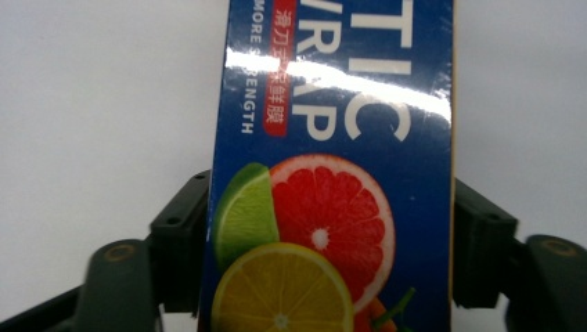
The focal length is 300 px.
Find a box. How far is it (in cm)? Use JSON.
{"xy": [332, 172], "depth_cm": 6.4}
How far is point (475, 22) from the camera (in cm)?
12.4
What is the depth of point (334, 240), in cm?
6.2
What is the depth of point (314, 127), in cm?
6.5
